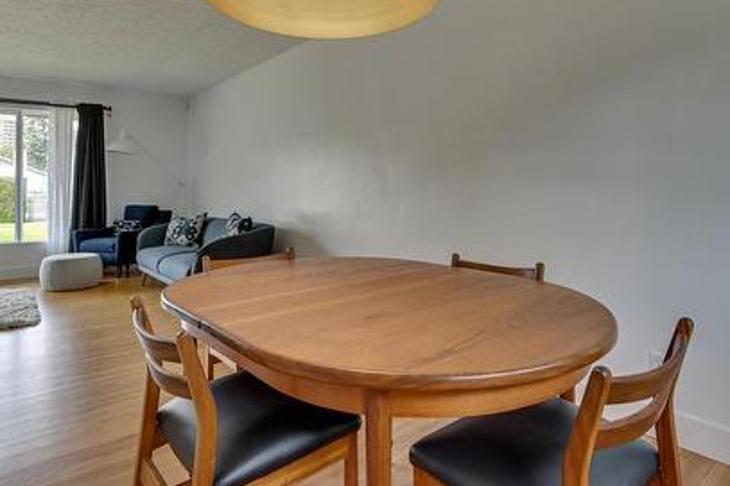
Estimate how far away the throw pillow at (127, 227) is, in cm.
546.5
